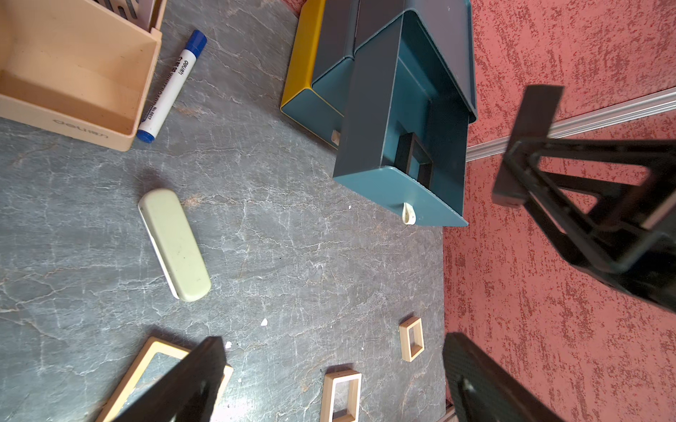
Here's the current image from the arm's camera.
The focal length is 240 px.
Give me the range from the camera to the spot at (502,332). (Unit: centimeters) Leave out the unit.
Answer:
67.0
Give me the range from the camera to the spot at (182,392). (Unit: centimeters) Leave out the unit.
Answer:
7.0
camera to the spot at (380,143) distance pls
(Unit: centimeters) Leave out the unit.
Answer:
20.1
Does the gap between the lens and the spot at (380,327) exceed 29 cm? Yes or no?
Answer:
Yes.
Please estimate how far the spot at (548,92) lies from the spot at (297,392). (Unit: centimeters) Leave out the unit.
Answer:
41.2
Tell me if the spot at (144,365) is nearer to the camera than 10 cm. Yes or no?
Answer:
No.
